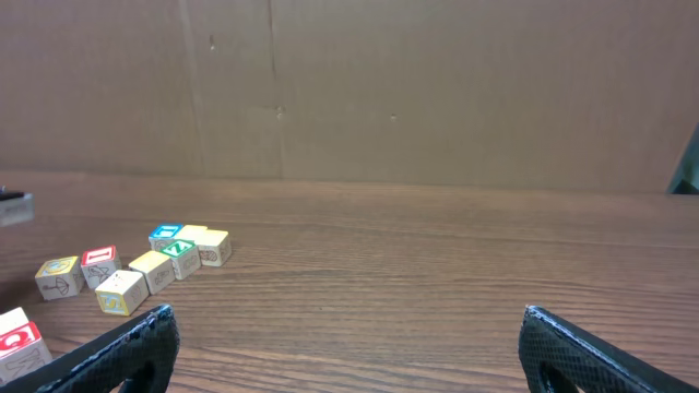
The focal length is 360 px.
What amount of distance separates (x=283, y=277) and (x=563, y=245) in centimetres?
35.7

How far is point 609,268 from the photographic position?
1.348 ft

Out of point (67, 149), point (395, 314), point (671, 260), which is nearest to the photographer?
point (395, 314)

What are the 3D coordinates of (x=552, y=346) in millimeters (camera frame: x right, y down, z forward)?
(47, 35, 80)

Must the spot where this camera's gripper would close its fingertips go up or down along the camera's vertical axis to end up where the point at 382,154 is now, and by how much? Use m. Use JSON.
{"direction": "up", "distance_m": 0.105}

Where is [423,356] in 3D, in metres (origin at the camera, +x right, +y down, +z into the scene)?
(0.066, 0.138, 0.301)

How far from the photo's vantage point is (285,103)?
0.586m

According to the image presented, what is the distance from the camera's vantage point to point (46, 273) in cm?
35.3

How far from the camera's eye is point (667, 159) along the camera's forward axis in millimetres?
566

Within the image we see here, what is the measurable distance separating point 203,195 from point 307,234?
0.715 ft

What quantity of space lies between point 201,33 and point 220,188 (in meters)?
0.249

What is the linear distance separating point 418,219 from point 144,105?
19.89 inches

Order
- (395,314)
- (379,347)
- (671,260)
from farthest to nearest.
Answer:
(671,260)
(395,314)
(379,347)

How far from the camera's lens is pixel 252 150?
2.062 feet

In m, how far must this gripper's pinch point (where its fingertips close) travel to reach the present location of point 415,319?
0.267

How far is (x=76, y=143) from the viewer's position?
663 mm

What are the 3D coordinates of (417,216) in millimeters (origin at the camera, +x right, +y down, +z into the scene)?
(105, 32, 520)

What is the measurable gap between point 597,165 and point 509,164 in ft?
0.469

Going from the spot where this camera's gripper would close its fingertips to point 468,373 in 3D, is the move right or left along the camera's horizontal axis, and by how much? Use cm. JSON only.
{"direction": "right", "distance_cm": 9.9}

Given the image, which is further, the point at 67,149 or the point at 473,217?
the point at 67,149

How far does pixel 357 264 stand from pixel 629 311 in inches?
10.99

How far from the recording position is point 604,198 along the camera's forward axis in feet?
1.900

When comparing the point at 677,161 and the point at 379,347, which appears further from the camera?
the point at 677,161

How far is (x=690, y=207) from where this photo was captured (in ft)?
1.798

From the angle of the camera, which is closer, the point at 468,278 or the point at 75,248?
the point at 468,278

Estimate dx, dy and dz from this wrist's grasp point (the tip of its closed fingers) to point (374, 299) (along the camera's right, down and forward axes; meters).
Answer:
(0.029, 0.073, 0.269)

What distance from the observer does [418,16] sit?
51.1 centimetres
